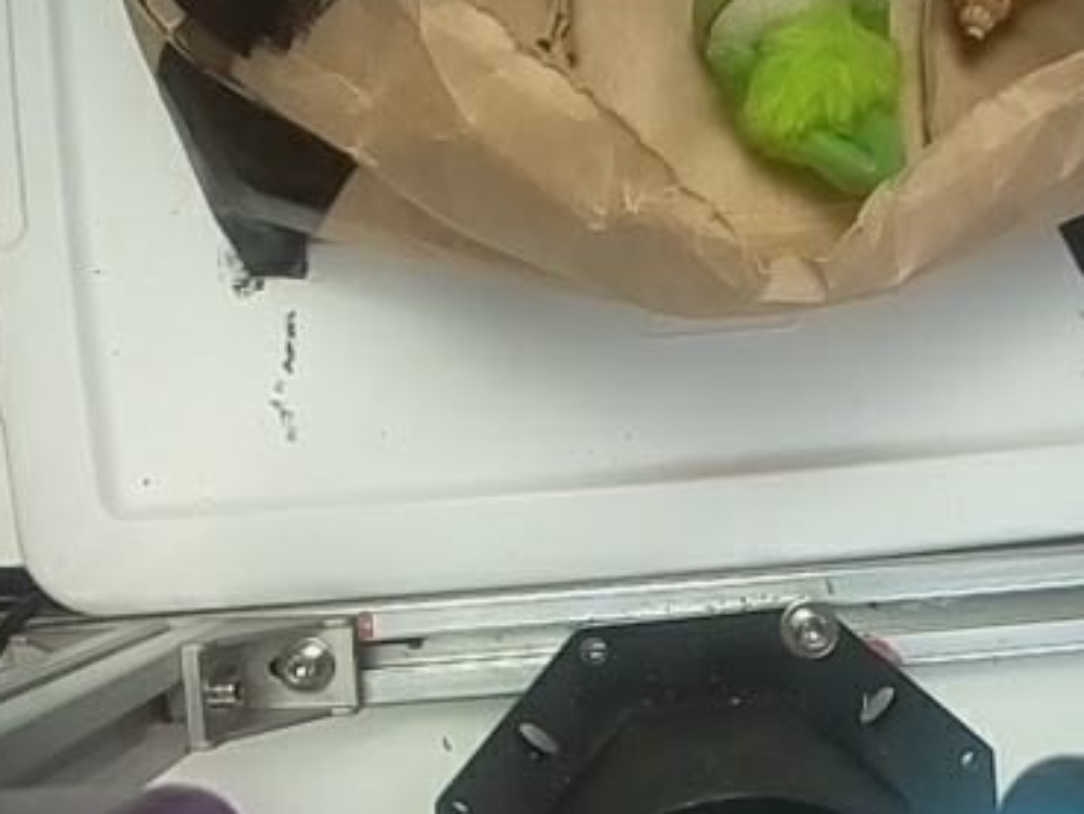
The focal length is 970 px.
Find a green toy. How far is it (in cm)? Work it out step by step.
Position in the image: (806, 63)
Edge pixels: (731, 99), (887, 23)
Span in pixels = sqrt((887 - 731)^2 + (99 - 23)^2) = 174 px
Real span ≈ 4.4 cm
Depth = focal length * real span / span in pixels = 970 * 4.4 / 174 = 24.5 cm
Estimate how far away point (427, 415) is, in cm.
26.8
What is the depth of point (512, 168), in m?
0.15
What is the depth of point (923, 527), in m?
0.26
